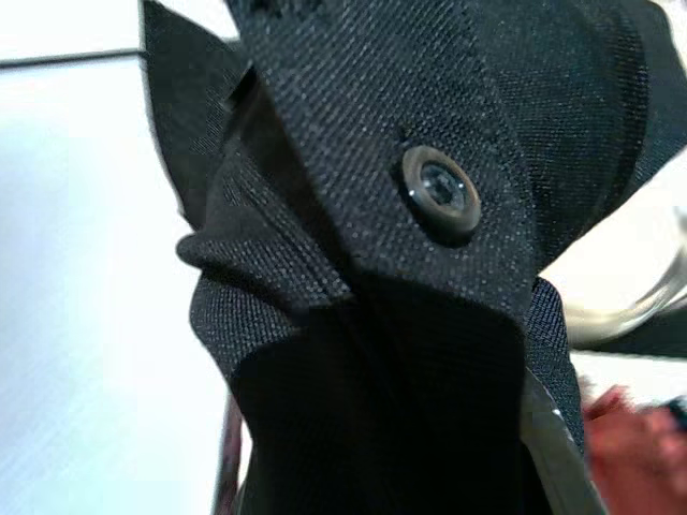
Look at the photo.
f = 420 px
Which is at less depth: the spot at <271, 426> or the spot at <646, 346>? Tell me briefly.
The spot at <271, 426> sits closer.
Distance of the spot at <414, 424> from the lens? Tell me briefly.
About 0.067m.
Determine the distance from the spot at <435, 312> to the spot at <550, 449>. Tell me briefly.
Looks like 0.035m.
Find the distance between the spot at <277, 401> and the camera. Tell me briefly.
0.068m or so.
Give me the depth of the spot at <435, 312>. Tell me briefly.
About 0.065m.
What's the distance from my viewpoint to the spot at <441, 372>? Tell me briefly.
Its depth is about 0.066m.
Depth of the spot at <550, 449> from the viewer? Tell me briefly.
Depth: 0.074m.
